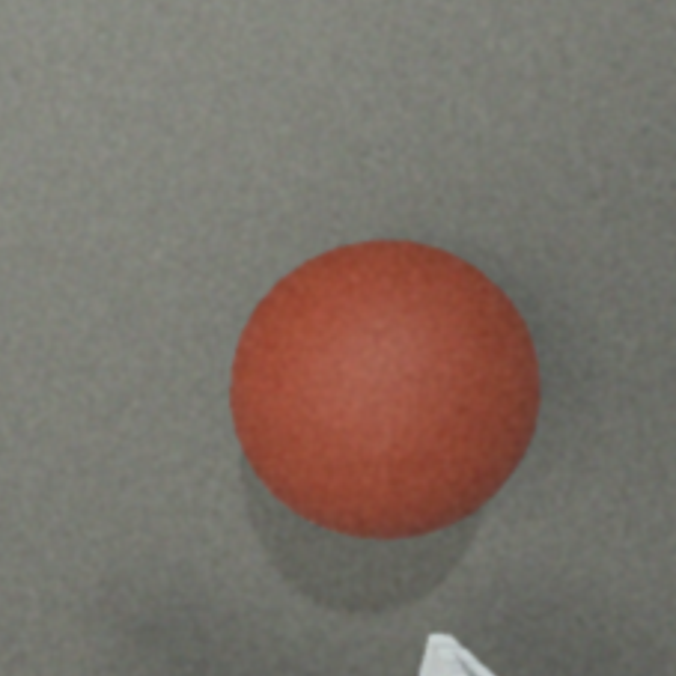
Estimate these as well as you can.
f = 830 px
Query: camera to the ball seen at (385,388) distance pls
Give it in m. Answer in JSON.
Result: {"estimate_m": 0.10}
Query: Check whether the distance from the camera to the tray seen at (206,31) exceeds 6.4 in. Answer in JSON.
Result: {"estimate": false}
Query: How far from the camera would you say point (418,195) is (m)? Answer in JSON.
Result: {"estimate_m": 0.13}
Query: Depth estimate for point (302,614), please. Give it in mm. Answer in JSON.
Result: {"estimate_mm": 148}
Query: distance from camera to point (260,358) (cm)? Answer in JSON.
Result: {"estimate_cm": 10}
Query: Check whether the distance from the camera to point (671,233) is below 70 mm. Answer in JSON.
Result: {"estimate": false}
